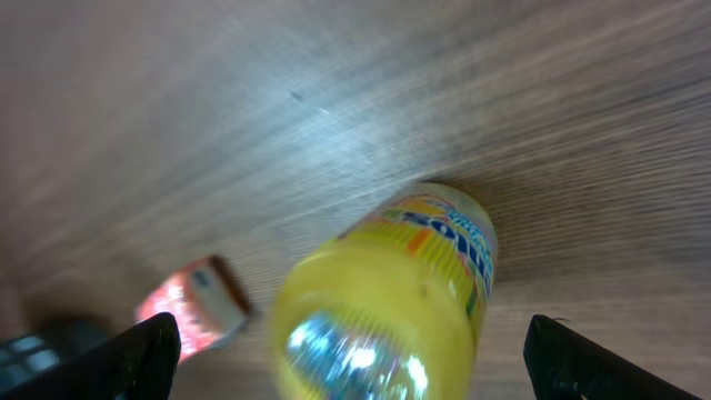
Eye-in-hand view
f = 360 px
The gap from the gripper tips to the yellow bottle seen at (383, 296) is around 0.8 in.
